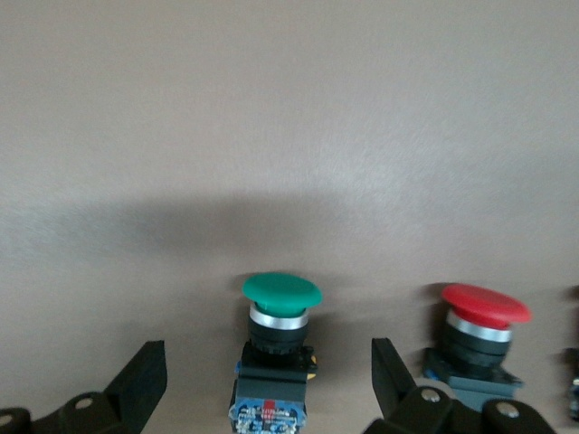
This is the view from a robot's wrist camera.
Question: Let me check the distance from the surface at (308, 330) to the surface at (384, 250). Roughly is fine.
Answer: ~6cm

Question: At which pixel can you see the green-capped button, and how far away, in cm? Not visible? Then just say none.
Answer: (281, 291), 16cm

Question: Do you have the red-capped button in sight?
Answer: yep

